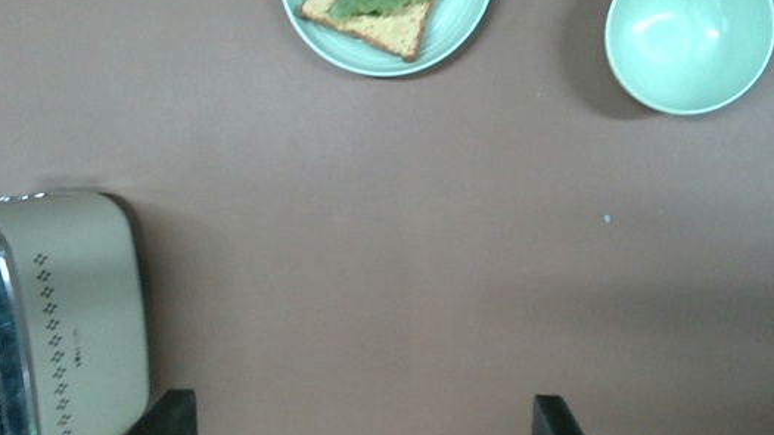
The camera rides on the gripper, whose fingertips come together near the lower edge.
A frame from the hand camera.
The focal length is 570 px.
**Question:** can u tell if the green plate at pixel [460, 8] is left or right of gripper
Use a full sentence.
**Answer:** In the photo, the green plate at pixel [460, 8] is found to the right of the gripper.

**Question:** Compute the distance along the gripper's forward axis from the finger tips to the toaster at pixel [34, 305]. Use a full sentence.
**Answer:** Only counting the approach direction, the toaster at pixel [34, 305] is forward of the fingertip plane by 26.5 cm.

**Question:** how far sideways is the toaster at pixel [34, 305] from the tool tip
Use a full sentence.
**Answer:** Lining my fingers up with the toaster at pixel [34, 305] takes a sideways move of 26.9 cm to the left.

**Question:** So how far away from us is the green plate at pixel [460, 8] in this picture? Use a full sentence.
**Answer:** The camera is separated from the green plate at pixel [460, 8] by 52.3 cm.

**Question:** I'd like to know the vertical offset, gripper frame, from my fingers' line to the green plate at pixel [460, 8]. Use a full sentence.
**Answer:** In the gripper's frame, the green plate at pixel [460, 8] sits relative to its pointing line, up or down, at 21.5 cm up.

